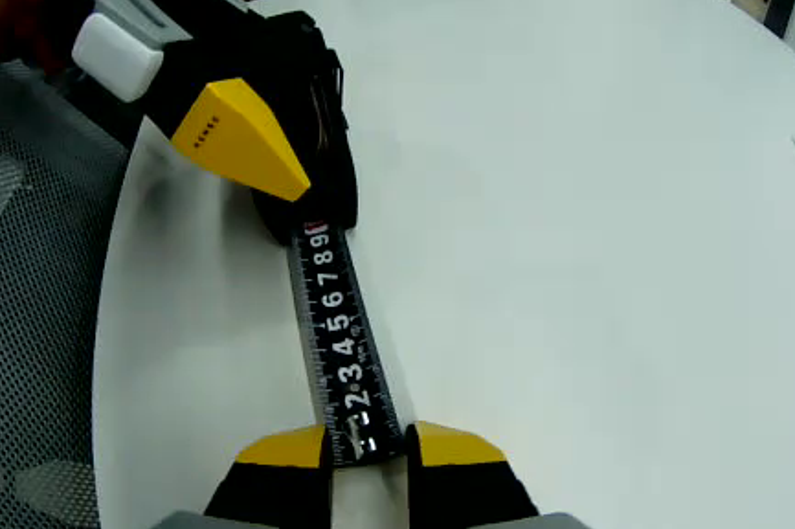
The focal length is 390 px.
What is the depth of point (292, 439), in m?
0.092
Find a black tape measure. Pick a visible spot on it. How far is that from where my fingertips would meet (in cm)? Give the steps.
Where the fingertips would meet: at (383, 420), depth: about 12.5 cm
Black tape measure: at (353, 395), depth: about 11.8 cm
Forward = object depth - fingertip depth = 11.8 - 12.5 = -0.7 cm
Right of the fingertips: about -1.0 cm
Down from the fingertips: about -1.3 cm
Straight-line distance = sqrt(forward^2 + right^2 + down^2) = sqrt((-0.7)^2 + (-1.0)^2 + (-1.3)^2) = 1.8 cm
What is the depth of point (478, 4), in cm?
33.1
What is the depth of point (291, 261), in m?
0.161
